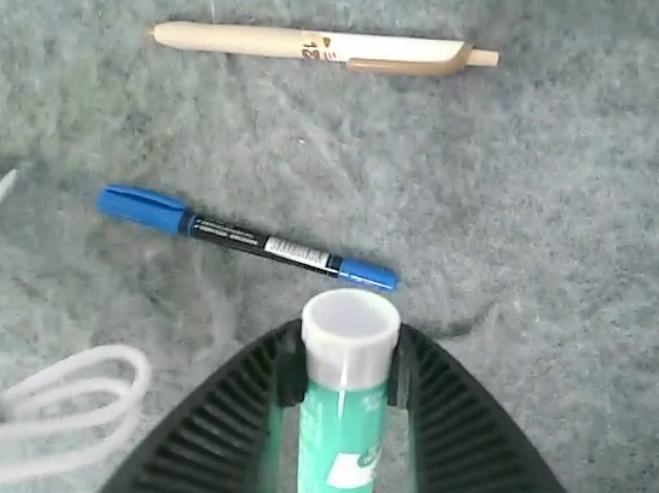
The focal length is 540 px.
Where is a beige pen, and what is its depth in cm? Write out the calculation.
Location: (325, 47)
Opposite edges: (153, 37), (497, 62)
Apparent span = √((497 − 153)² + (62 − 37)²) = 345 px
True span ≈ 14.4 cm
Depth = focal length × true span ÷ apparent span = 540 × 14.4 ÷ 345 = 22.5 cm
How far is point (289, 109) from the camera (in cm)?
23.6
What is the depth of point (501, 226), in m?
0.235
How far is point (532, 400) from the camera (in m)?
0.252
